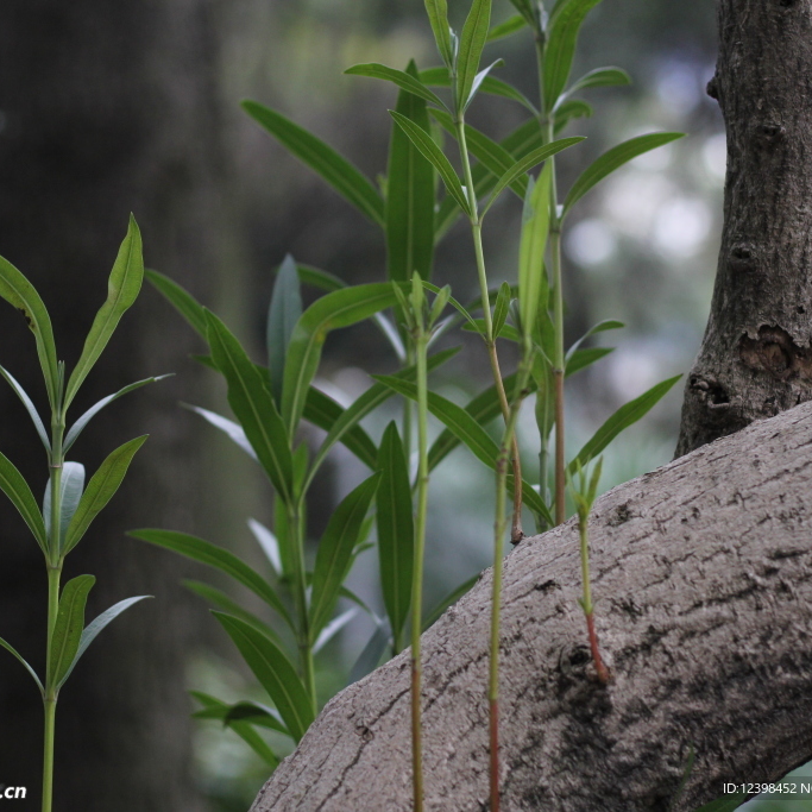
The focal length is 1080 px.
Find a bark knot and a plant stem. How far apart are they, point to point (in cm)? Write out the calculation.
Bark knot: pixel (781, 356), depth ≈ 40.4 cm
Plant stem: pixel (489, 326), depth ≈ 34.1 cm
Offset across the image ≈ 11.6 cm
Depth offset = 40.4 - 34.1 = 6.3 cm
Distance = √(offset across the image² + depth offset²) = √(11.6² + 6.3²) = 13.2 cm
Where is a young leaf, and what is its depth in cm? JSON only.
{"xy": [395, 529], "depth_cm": 42.8}
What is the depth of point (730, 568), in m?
0.330
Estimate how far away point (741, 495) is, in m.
0.341
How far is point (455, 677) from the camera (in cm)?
34.3
